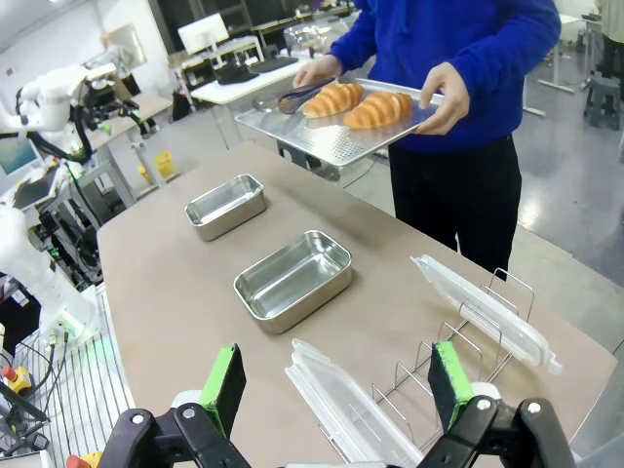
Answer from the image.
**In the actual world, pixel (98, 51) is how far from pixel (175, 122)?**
Roughly 1.69 meters.

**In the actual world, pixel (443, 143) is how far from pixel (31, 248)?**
Roughly 1.00 meters.

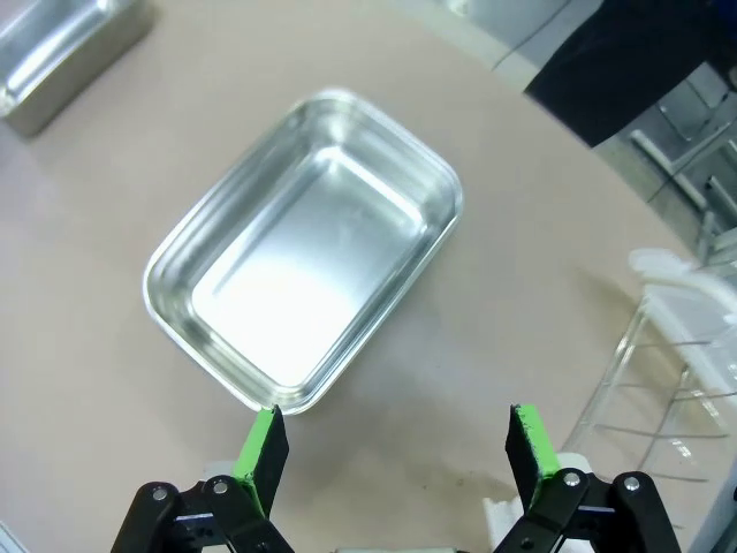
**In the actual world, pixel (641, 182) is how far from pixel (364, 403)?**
Roughly 1.66 meters.

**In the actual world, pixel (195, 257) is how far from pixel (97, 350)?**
Roughly 0.11 meters.

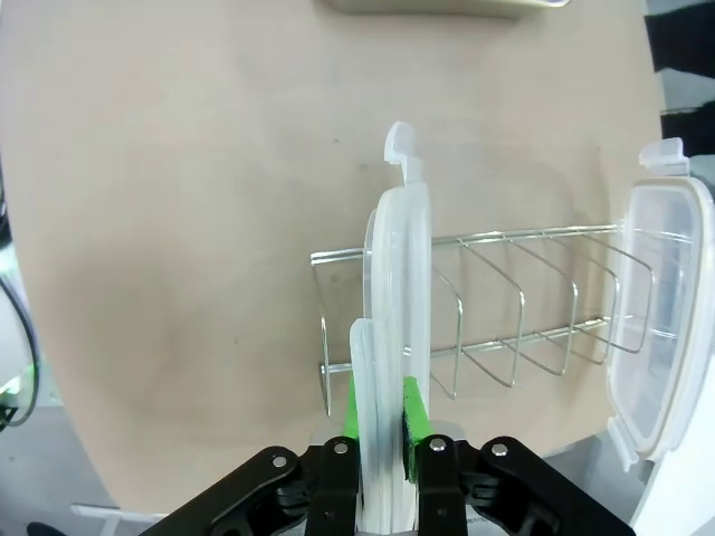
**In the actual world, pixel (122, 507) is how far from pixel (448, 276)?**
Roughly 0.40 meters.

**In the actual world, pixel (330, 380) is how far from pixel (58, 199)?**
Roughly 0.26 meters.

